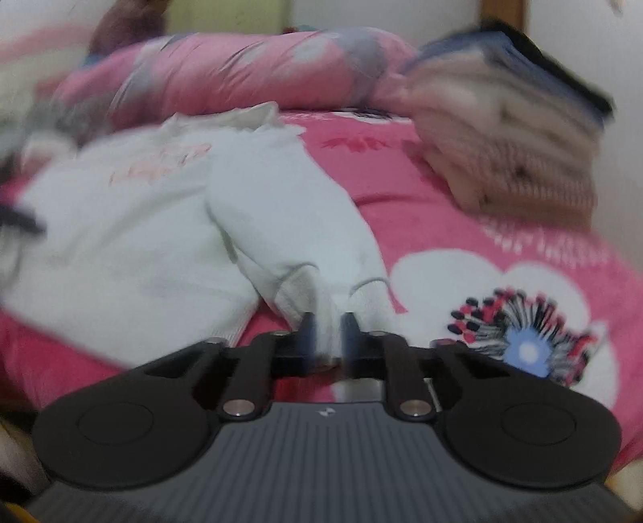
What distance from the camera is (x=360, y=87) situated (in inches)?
29.77

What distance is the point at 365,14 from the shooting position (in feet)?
6.517

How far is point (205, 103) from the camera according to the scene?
0.662 metres

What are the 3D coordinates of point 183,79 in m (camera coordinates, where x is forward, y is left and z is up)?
(0.603, 0.365, 0.439)

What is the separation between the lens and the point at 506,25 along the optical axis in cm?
19.0

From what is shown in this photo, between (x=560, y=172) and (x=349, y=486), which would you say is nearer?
(x=349, y=486)

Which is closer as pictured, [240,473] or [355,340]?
[240,473]

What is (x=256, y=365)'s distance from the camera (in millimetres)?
76

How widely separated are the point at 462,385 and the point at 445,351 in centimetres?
2.0

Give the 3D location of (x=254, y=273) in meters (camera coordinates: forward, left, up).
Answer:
(0.157, 0.040, -0.010)

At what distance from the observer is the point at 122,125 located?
2.070 feet

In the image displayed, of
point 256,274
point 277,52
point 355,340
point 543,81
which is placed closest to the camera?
point 355,340

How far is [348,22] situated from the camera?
2047 millimetres

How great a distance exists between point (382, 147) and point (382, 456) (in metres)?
0.507

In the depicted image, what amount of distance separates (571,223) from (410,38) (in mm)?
2606

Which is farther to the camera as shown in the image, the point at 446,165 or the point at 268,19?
the point at 268,19

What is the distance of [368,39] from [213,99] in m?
0.463

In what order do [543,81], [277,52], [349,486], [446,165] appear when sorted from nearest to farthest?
[349,486] < [543,81] < [446,165] < [277,52]

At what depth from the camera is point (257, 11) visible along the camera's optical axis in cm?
179.8

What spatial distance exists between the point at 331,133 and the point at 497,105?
350 millimetres

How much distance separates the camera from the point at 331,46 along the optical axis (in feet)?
2.204

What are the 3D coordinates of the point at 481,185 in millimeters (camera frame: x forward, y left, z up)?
(312, -175, 80)

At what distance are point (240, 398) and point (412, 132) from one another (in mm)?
671
